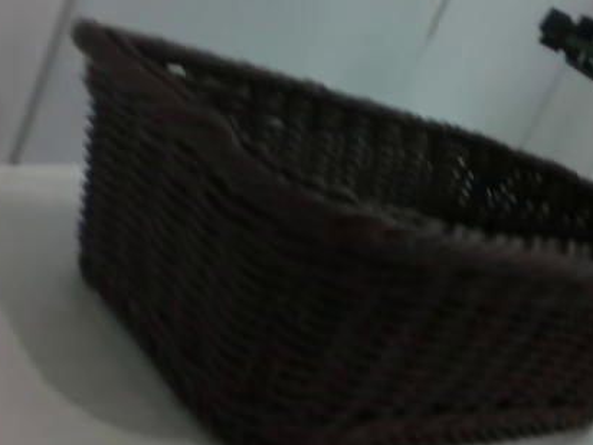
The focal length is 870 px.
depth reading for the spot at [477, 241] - 292 mm
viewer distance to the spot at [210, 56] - 421 mm
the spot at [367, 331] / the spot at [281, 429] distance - 52 mm
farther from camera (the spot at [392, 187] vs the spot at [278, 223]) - The spot at [392, 187]
